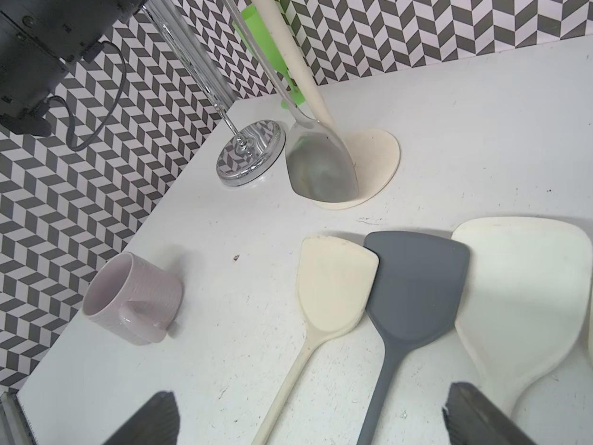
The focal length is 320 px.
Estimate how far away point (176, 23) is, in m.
0.70
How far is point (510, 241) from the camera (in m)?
0.26
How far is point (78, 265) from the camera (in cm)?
63.7
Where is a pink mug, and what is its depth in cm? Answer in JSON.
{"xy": [133, 299], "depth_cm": 40.4}
